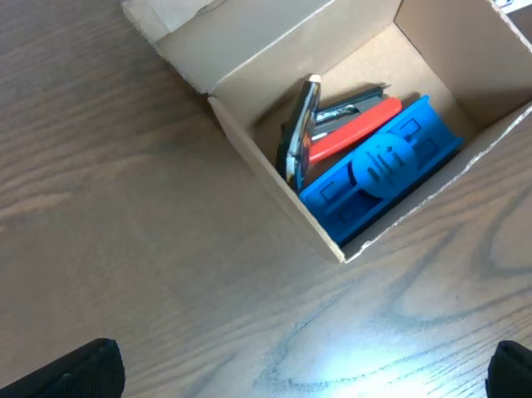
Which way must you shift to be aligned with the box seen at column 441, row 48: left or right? Should be right.
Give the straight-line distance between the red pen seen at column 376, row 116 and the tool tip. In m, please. It's 0.273 m.
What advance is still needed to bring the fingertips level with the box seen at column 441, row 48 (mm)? The box seen at column 441, row 48: 293 mm.
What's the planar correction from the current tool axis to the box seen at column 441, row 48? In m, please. Move 0.117 m right and 0.057 m up.
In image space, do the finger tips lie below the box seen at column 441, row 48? Yes.
